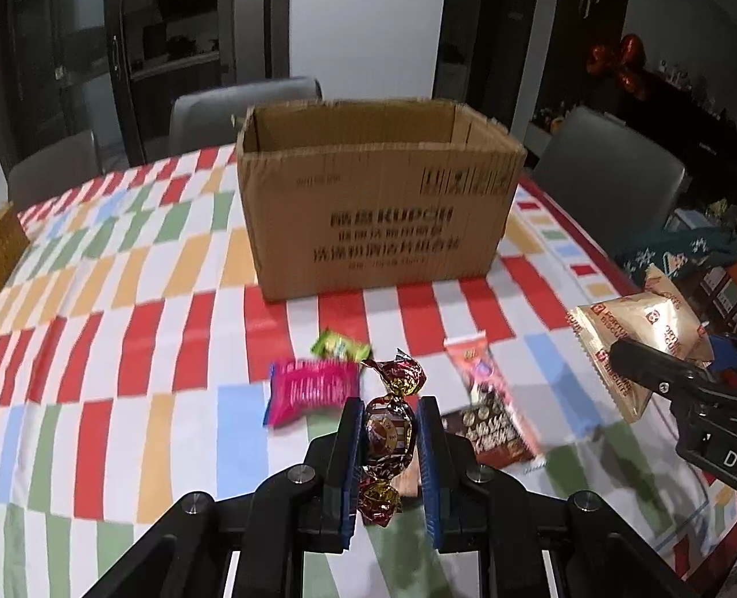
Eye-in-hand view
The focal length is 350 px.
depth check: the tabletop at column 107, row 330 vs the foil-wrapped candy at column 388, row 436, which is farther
the tabletop
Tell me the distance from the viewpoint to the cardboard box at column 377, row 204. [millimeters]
272 millimeters
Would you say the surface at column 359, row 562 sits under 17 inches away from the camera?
yep
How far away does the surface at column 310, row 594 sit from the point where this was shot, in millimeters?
159 millimeters
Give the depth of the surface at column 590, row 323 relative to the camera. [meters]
0.153 meters
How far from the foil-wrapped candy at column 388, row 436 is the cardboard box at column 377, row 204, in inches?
8.1 inches
